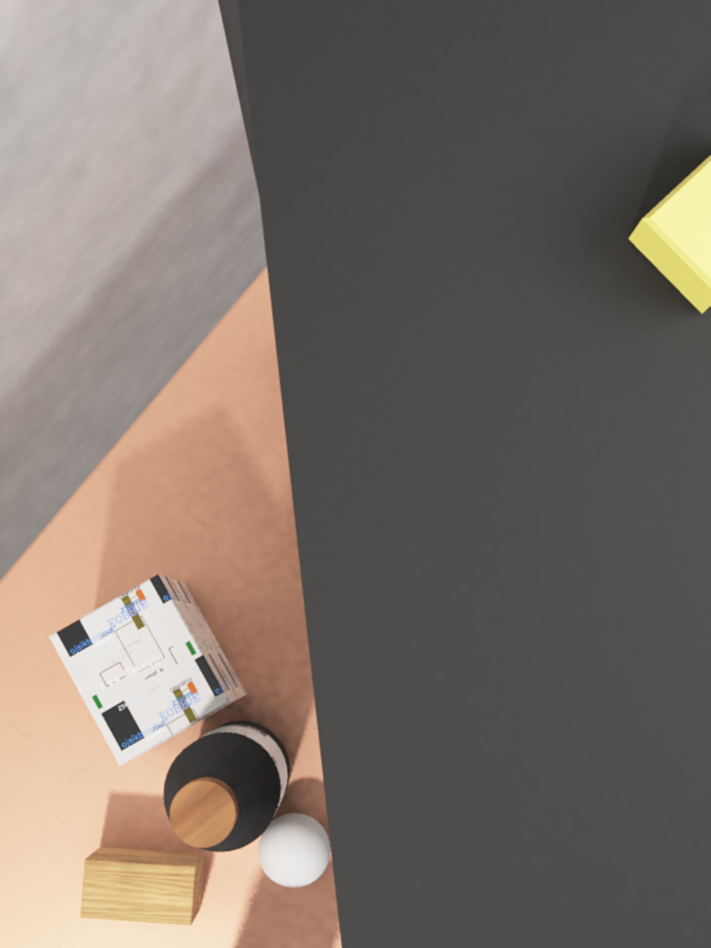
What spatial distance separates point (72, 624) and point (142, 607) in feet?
0.125

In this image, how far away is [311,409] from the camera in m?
0.353

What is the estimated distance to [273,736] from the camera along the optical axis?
2.884ft

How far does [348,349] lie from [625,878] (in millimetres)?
141

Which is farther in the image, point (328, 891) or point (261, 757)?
point (328, 891)

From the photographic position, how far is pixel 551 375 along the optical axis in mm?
355

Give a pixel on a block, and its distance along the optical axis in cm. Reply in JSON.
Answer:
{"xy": [142, 886], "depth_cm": 83.9}

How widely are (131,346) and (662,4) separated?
124.1 cm

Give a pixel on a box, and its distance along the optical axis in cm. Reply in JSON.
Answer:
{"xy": [147, 667], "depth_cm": 77.9}

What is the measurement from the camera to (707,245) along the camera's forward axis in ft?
1.110

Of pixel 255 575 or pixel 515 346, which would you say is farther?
pixel 255 575

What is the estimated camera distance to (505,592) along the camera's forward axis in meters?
0.349

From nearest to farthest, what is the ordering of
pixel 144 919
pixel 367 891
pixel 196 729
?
pixel 367 891 < pixel 144 919 < pixel 196 729

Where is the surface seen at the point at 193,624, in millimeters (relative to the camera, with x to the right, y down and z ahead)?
(-91, 85, 822)

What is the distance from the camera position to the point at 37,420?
1458 millimetres

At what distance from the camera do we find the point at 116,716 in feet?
2.546

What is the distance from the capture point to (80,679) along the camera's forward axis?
778mm

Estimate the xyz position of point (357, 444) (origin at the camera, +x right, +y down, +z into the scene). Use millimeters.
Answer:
(1, -7, 353)

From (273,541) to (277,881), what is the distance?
8.07 inches
